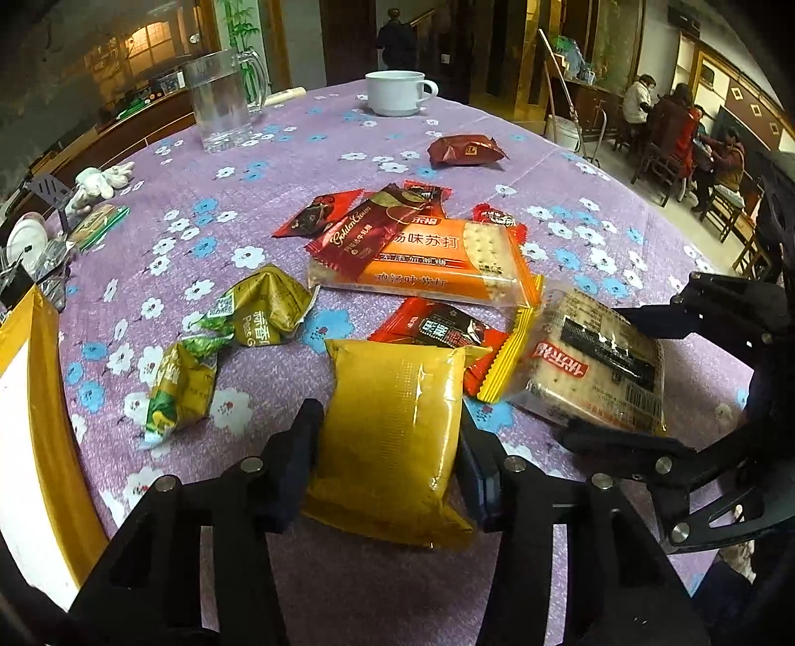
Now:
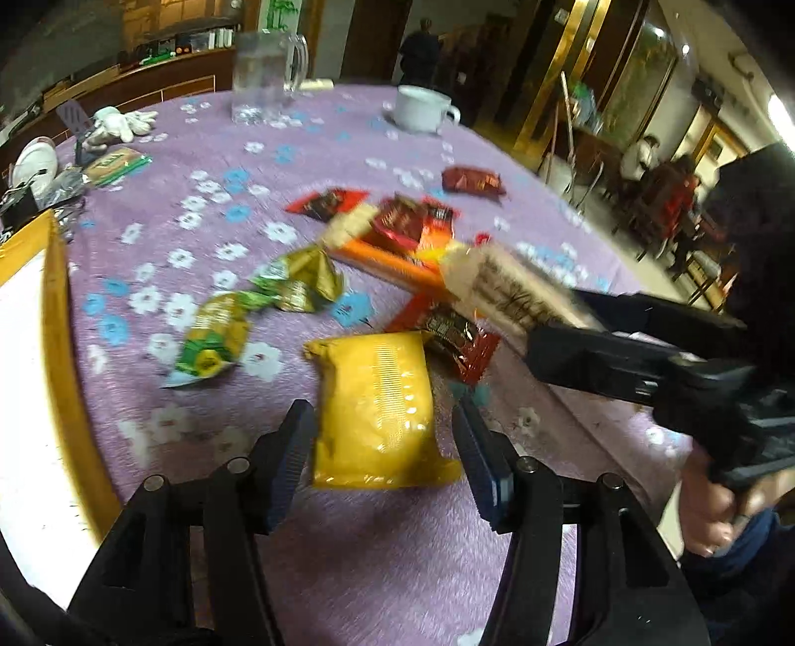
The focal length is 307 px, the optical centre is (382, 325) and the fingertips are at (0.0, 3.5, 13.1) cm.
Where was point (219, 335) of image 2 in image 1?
[165, 393]
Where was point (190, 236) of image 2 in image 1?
[160, 282]
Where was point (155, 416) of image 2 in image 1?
[130, 482]
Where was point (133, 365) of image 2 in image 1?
[110, 431]
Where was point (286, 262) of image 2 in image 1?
[234, 293]
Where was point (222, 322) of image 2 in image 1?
[167, 378]
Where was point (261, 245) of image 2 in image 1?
[228, 276]
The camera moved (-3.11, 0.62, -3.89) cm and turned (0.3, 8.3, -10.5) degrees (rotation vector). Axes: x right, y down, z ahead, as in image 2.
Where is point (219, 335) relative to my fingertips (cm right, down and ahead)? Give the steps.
Same point in image 1: (165, 393)
Lens distortion: too large to triangulate
Estimated depth ~ 12.5 cm
Right of the camera ~ -7.4 cm
Down from the camera ~ 0.4 cm
From the fingertips = (right, down, depth) - fingertips = (-7.4, 0.4, 12.5) - (0.0, 3.5, 13.1) = (-7.4, -3.1, -0.6) cm
Between the fingers? no
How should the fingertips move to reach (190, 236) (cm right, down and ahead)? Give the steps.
Same point in image 1: (160, 282)
Lens distortion: too large to triangulate
Estimated depth ~ 19.3 cm
Right of the camera ~ -14.6 cm
Down from the camera ~ -6.8 cm
From the fingertips = (right, down, depth) - fingertips = (-14.6, -6.8, 19.3) - (0.0, 3.5, 13.1) = (-14.6, -10.3, 6.2) cm
Between the fingers? no
